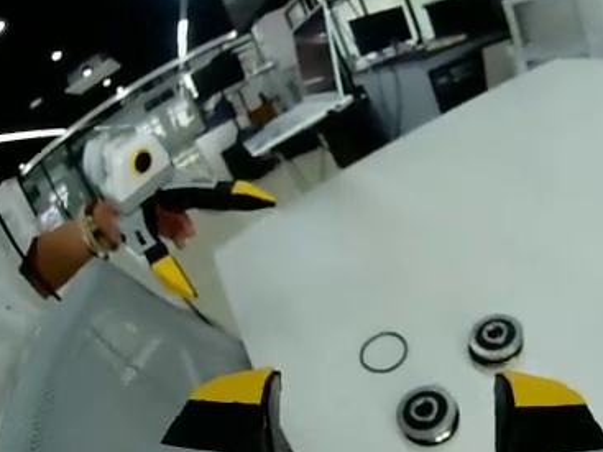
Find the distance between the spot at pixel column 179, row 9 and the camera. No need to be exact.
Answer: around 355 centimeters
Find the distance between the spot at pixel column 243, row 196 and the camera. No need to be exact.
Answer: around 36 centimeters
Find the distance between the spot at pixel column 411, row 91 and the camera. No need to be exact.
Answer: around 206 centimeters
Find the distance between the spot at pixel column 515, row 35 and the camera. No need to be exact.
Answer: around 134 centimeters
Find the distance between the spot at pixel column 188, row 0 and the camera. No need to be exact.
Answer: around 344 centimeters
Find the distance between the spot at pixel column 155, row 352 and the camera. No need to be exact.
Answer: around 31 centimeters
